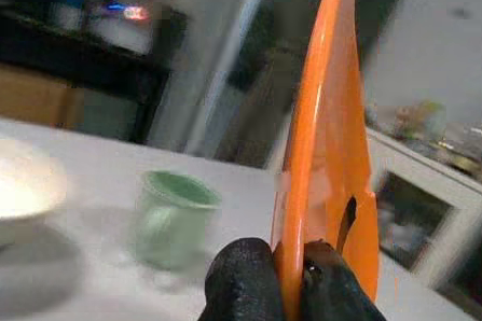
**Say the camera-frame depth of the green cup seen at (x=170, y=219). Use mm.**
Roughly 440 mm.

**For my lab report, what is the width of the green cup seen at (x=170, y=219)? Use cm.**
It's about 7.2 cm across.

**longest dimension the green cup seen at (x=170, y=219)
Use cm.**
Roughly 11.1 cm at its longest.

